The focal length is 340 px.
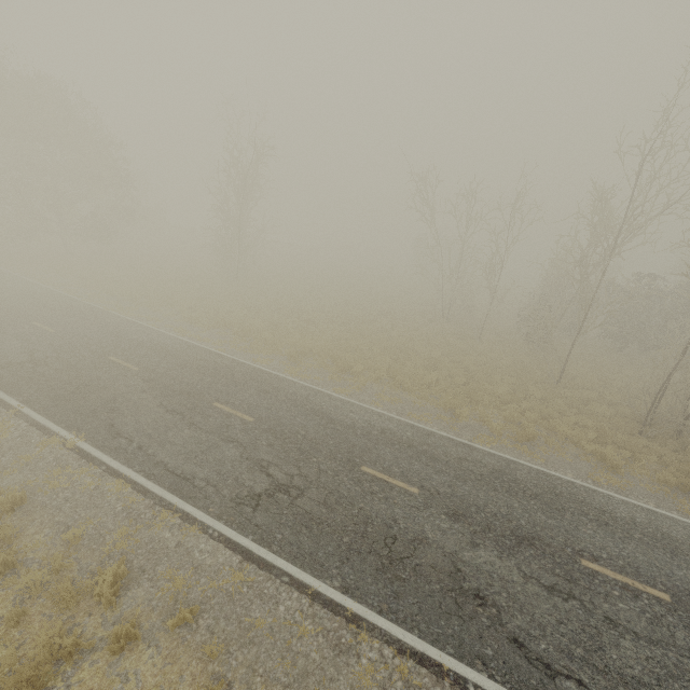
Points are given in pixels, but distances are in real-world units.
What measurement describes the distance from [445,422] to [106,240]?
103 feet

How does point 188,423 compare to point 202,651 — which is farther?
point 188,423

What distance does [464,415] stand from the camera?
14445mm

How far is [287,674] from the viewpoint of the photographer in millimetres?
5855

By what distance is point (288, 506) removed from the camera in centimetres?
880

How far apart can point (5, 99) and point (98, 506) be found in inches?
1304

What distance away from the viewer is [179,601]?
6660 millimetres

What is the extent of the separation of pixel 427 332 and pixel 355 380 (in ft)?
35.2

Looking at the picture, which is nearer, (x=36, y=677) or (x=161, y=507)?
(x=36, y=677)

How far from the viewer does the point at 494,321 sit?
30.3m

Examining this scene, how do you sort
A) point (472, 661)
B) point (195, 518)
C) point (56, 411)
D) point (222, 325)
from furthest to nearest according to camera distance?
point (222, 325), point (56, 411), point (195, 518), point (472, 661)

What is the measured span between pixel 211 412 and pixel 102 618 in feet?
20.7

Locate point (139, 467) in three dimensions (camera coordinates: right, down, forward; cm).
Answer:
(-559, 333, 938)

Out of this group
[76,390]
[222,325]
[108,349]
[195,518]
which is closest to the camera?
[195,518]

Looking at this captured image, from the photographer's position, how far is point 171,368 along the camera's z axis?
1448cm

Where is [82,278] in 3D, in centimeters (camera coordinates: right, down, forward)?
(-1953, -493, 2567)

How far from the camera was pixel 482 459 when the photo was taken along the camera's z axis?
461 inches

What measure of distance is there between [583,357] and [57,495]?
28.9 metres

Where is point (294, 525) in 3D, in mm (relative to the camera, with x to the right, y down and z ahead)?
(-1208, 4351, 8312)
